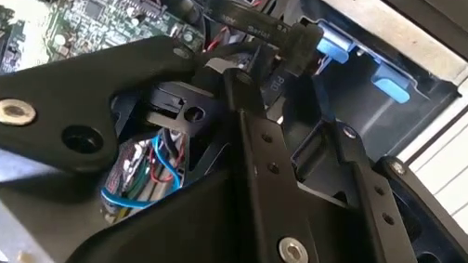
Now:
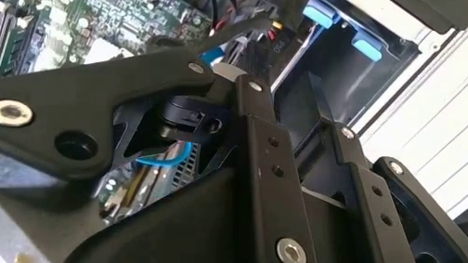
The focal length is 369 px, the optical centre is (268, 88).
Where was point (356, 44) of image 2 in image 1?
[377, 82]
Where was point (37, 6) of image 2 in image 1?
[9, 21]
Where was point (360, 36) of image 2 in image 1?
[383, 73]
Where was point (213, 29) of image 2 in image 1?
[205, 49]
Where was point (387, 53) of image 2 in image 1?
[415, 92]
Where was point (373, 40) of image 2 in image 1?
[399, 77]
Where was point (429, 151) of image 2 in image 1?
[445, 176]
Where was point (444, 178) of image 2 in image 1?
[461, 205]
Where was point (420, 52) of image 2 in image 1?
[459, 95]
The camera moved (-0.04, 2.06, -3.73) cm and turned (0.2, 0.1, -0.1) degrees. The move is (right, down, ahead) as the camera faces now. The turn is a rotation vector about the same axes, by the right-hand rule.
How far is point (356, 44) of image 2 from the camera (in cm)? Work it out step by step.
Match in image 1: (377, 82)
Lens distortion: small
Corrected for the turn = (377, 82) rotated by (-0.2, -0.1, 0.1) degrees = (376, 83)
Disparity in y = 83 − 44 = 39 px
Pixels from centre = 83 − 88 = -5 px
Depth = (focal length × move down − pixels from centre × move ahead) / disparity = (369 × 2.06 − (-5) × (-3.73)) / 39 = (760.14 − 18.65) / 39 = 741.49 / 39 = 19.0 cm
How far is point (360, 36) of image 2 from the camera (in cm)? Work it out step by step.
Match in image 1: (383, 73)
Lens distortion: small
Corrected for the turn = (383, 73) rotated by (-0.2, -0.1, 0.1) degrees = (382, 74)
Disparity in y = 74 − 36 = 38 px
Pixels from centre = 74 − 88 = -14 px
Depth = (focal length × move down − pixels from centre × move ahead) / disparity = (369 × 2.06 − (-14) × (-3.73)) / 38 = (760.14 − 52.22) / 38 = 707.92 / 38 = 18.6 cm
